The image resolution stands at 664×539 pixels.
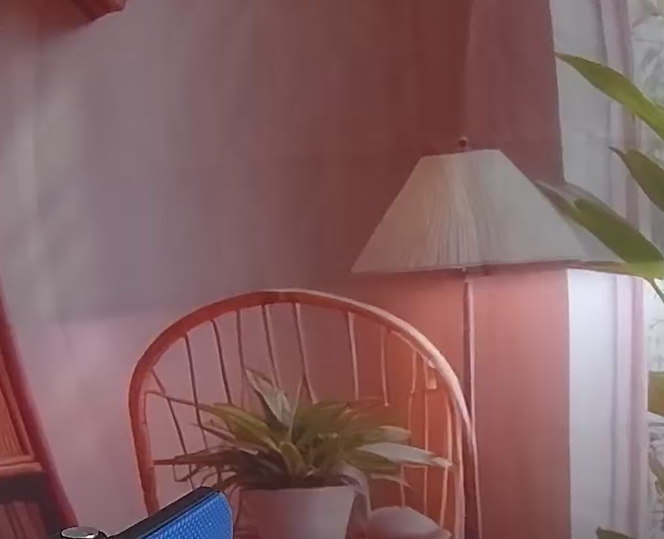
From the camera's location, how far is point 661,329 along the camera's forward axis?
0.701m

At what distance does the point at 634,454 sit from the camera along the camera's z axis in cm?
72.7

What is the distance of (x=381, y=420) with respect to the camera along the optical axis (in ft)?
2.535

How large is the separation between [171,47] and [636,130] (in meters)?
0.515

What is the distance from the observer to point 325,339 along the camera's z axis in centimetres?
75.4

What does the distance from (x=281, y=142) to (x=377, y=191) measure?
11.6 centimetres

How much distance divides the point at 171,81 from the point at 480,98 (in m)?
0.335

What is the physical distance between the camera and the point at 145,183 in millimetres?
741

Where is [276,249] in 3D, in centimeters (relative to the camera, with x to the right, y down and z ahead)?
(-6.0, -2.2, 73.7)

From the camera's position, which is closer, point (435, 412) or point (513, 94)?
point (513, 94)

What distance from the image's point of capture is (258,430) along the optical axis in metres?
0.795

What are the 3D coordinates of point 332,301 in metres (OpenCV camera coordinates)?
(0.000, 0.035, 0.742)

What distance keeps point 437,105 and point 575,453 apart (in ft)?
1.405

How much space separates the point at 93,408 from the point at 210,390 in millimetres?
165

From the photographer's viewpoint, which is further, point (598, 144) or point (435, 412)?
point (435, 412)

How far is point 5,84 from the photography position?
740 millimetres

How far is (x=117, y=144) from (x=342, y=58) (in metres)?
0.267

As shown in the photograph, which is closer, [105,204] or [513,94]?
[513,94]

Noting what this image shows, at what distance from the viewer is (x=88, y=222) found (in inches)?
29.77

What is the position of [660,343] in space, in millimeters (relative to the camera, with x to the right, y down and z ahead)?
(370, 80, 703)

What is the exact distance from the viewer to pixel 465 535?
0.789 m
